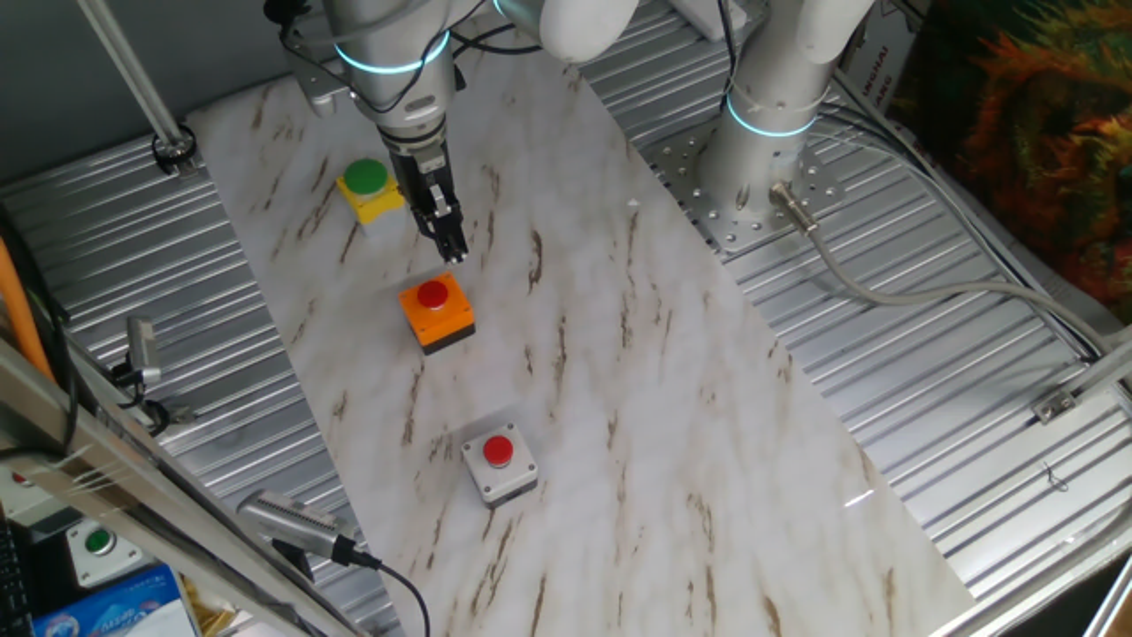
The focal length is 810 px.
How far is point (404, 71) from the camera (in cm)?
70.4
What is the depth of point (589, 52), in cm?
66.7
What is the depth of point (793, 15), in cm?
92.0
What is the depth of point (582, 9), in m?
0.623
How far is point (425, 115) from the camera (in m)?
0.752
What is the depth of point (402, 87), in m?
0.712
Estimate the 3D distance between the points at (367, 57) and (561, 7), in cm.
17.5
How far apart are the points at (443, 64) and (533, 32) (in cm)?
11.3
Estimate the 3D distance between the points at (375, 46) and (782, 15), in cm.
50.1
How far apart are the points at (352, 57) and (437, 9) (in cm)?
8.3
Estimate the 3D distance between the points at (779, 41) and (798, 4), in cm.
7.0
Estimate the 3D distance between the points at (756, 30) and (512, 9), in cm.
45.8
